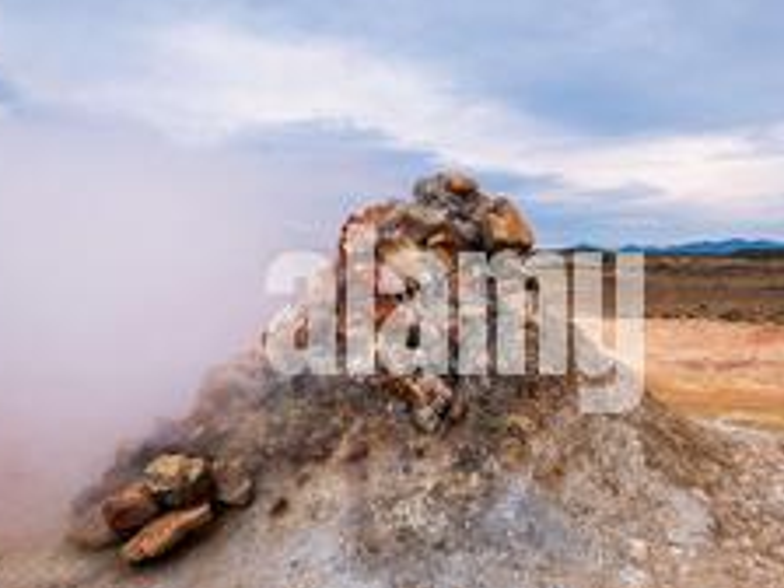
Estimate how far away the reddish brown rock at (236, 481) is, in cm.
572.9
